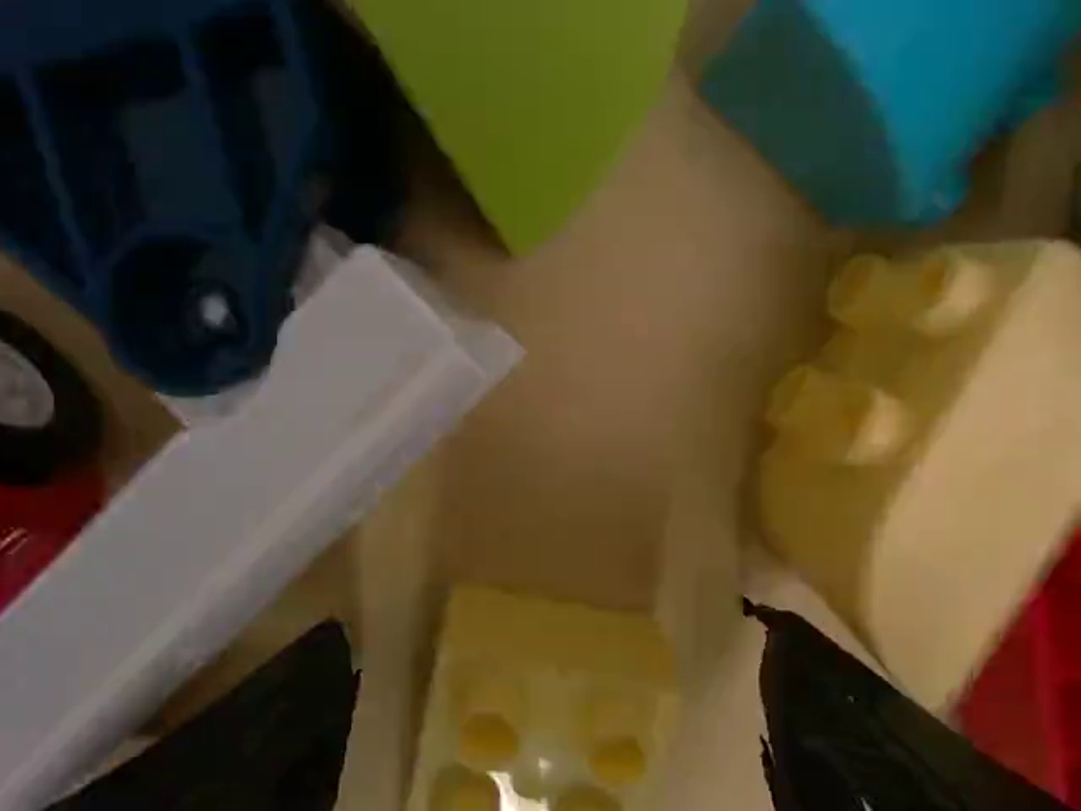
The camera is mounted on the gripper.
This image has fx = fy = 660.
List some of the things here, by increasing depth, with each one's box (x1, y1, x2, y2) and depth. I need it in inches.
- white rectangular block: [0, 248, 520, 811], 2.1 in
- dark blue plastic toy: [0, 0, 400, 395], 2.3 in
- lime green toy block: [346, 0, 686, 253], 2.3 in
- yellow toy block: [758, 242, 1081, 710], 2.7 in
- red toy car: [0, 311, 105, 612], 3.1 in
- yellow toy block: [407, 586, 679, 811], 3.3 in

